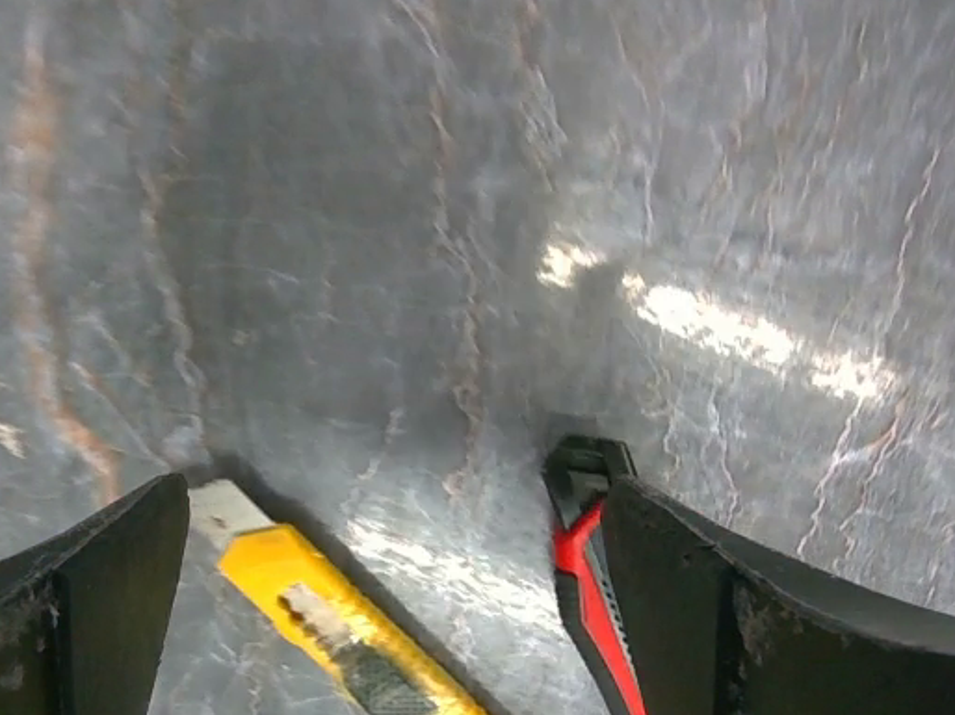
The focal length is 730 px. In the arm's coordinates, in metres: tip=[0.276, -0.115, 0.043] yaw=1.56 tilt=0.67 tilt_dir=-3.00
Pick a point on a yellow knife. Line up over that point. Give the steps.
Yellow knife: pixel (398, 695)
Going straight down, the gripper lands at: (409, 451)
Error right in the image ≈ -0.002 m
Error up in the image ≈ -0.063 m
Image right, in the arm's axes = (cos(yaw), sin(yaw)) = (cos(1.56), sin(1.56)) = (0.011, 1.000)
Image up, in the arm's axes = (-sin(yaw), cos(yaw)) = (-1.000, 0.011)
Move = error right × image right + error up × image up = -0.002 × (0.011, 1.000) + (-0.063) × (-1.000, 0.011) = (0.063, -0.003) m
Goal = tip + move = (0.276, -0.115) + (0.063, -0.003) = (0.339, -0.118) m
Distance to move = √(0.063² + (-0.003)²) = 0.063 m
Lined up before moving (within 0.02 m)? 0.063 ≥ 0.02, so no
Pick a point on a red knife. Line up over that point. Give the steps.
Red knife: pixel (597, 639)
Going straight down, the gripper lands at: (409, 451)
Error right in the image ≈ 0.046 m
Error up in the image ≈ -0.042 m
Image right, in the arm's axes = (cos(yaw), sin(yaw)) = (cos(1.56), sin(1.56)) = (0.011, 1.000)
Image up, in the arm's axes = (-sin(yaw), cos(yaw)) = (-1.000, 0.011)
Move = error right × image right + error up × image up = 0.046 × (0.011, 1.000) + (-0.042) × (-1.000, 0.011) = (0.043, 0.046) m
Goal = tip + move = (0.276, -0.115) + (0.043, 0.046) = (0.319, -0.069) m
Distance to move = √(0.043² + 0.046²) = 0.063 m
Lined up before moving (within 0.02 m)? 0.063 ≥ 0.02, so no
